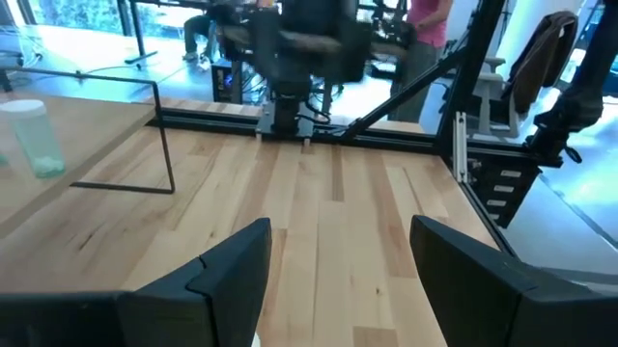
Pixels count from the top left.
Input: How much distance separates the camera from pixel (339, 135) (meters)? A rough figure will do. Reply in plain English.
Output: From where the picture was taken, pixel (339, 135) is about 0.71 meters away.
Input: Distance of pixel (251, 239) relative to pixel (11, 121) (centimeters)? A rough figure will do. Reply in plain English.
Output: The distance separating pixel (11, 121) and pixel (251, 239) is roughly 28 centimeters.
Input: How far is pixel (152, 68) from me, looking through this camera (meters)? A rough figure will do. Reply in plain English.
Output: From where the picture was taken, pixel (152, 68) is about 3.69 meters away.
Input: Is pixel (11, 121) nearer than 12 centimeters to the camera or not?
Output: nope
